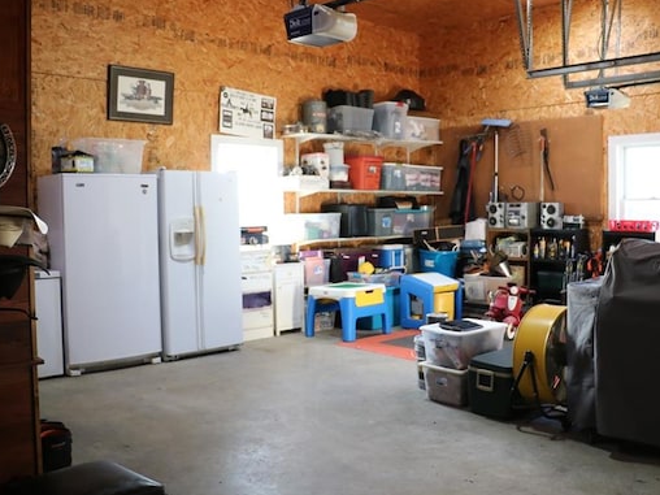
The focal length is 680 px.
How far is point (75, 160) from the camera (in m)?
6.10
